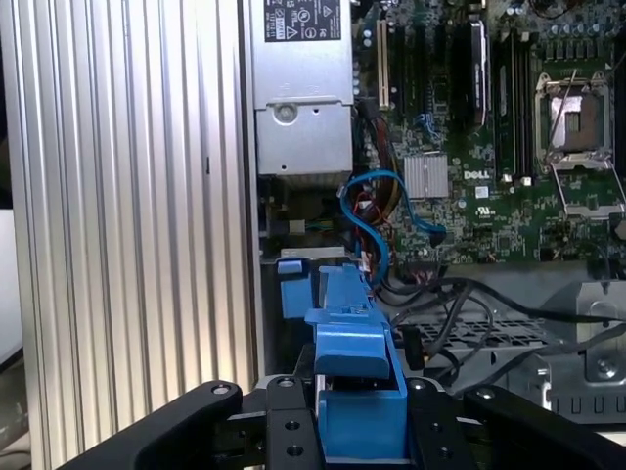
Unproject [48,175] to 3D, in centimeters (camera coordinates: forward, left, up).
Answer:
(42.1, 29.0, 7.1)

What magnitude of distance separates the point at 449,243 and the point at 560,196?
0.390 ft

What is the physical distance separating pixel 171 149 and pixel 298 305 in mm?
252

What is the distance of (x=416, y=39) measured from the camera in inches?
15.37

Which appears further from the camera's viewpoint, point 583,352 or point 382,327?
point 583,352

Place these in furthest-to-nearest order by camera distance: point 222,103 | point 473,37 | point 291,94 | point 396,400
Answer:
point 222,103, point 473,37, point 291,94, point 396,400

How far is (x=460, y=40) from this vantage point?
374 millimetres

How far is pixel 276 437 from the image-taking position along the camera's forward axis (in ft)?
0.292

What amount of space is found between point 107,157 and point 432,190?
1.141 ft

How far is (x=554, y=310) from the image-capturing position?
0.351 m

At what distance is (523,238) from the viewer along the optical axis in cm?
40.6

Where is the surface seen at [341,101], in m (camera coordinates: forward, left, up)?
(0.253, -0.019, 0.091)

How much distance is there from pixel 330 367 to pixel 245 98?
0.195 meters

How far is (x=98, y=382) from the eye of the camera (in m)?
0.421

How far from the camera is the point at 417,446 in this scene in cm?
8.9

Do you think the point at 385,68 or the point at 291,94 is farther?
the point at 385,68

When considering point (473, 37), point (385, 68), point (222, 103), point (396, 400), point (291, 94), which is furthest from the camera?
point (222, 103)

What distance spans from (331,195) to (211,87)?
0.577 ft

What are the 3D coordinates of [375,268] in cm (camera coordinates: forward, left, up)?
(34.4, -5.6, -2.5)

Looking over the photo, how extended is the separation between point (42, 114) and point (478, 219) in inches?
19.03

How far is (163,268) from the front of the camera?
0.421 m

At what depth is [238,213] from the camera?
421 millimetres
